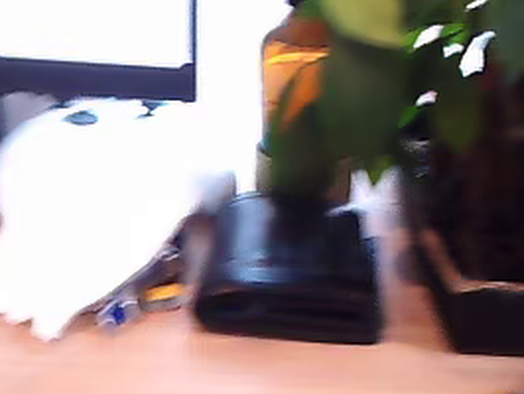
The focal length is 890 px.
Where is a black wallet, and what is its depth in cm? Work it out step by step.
Location: (290, 272)
Edge pixels: (210, 260), (375, 277)
Size in pixels = √((375 - 210)² + (277 - 260)²) = 166 px
Actual size ≈ 8.5 cm
Depth = focal length · actual size / size in pixels = 890 · 8.5 / 166 = 45.6 cm
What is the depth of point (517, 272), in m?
0.472
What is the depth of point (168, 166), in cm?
47.9
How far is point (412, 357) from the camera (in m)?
0.432
